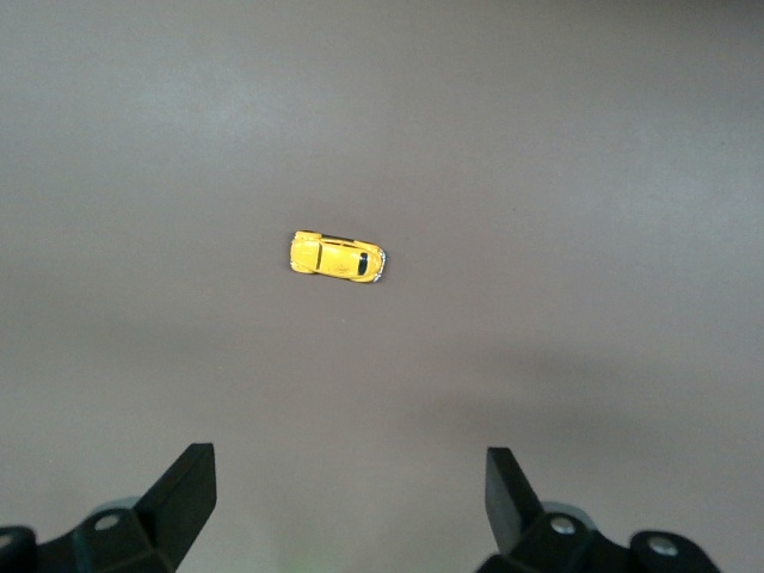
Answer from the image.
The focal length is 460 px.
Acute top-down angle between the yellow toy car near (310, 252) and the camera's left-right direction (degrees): 11
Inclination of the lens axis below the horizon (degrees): 80
